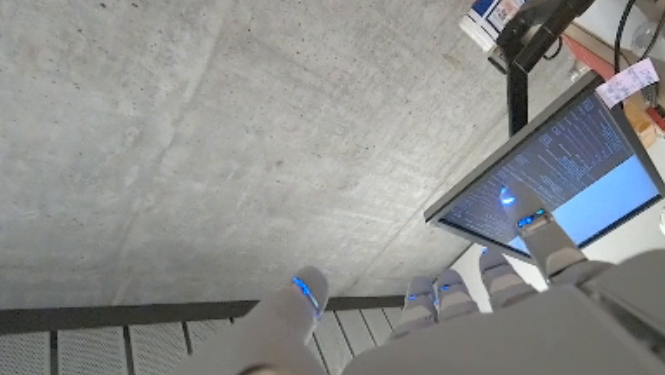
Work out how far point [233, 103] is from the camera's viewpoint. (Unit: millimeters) Roughly 1100 millimeters.
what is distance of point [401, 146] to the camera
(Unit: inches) It's 58.5 inches away.
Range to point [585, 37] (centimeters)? Point [585, 37] sits about 95.5 centimeters away.
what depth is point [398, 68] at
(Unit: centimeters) The camera is 124.0 centimeters from point [398, 68].
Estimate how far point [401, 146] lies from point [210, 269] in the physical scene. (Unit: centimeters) About 84.9 centimeters.
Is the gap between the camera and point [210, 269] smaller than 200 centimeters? yes
